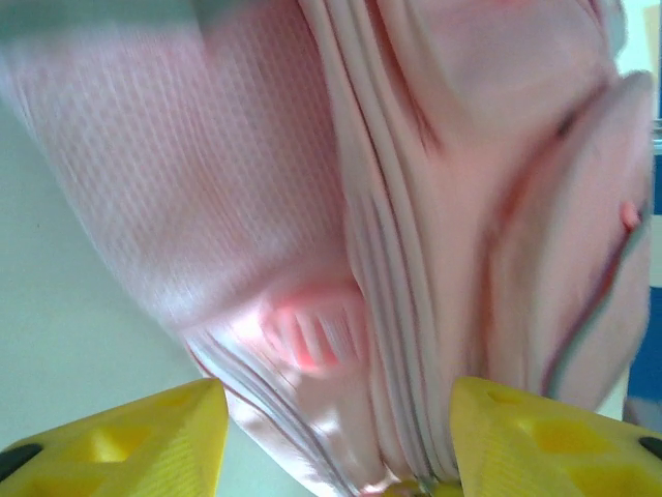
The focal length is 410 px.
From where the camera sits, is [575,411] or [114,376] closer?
[575,411]

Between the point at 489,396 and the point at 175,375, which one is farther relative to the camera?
the point at 175,375

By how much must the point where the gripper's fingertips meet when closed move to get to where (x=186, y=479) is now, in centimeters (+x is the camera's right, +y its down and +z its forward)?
(-2.7, 0.7, -2.2)

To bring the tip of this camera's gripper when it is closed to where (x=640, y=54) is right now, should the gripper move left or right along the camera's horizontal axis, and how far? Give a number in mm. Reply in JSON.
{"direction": "right", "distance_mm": 381}

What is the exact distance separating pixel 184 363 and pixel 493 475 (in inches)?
5.17

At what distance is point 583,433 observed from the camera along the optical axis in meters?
0.07

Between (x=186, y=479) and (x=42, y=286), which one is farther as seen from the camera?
(x=42, y=286)

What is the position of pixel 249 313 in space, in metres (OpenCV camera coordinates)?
(-0.028, 0.022, 0.136)

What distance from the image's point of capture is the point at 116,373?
0.15m

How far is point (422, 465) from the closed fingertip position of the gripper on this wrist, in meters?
0.10

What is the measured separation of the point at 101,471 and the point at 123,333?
98 millimetres

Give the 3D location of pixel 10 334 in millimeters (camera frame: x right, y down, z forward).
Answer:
(-97, 27, 122)

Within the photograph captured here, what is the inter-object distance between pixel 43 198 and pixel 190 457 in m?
0.10

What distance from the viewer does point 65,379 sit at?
134mm

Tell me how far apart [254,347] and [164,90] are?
0.279 feet

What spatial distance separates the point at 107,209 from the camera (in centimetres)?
11.0

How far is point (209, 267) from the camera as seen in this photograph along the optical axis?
0.13 metres

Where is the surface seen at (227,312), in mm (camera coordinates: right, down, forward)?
(-35, 22, 136)

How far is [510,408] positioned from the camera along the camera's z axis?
7.4cm

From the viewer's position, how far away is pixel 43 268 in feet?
0.42

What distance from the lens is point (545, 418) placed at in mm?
70

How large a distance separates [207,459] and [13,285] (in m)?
0.09

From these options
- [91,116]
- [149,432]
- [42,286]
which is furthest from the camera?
[42,286]

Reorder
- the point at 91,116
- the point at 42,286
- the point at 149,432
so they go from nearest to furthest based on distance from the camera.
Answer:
the point at 149,432
the point at 91,116
the point at 42,286

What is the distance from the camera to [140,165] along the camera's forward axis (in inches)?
4.21

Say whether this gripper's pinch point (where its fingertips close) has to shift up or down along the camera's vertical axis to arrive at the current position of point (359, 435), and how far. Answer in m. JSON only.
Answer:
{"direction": "down", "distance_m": 0.041}

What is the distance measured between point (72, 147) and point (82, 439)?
72 millimetres
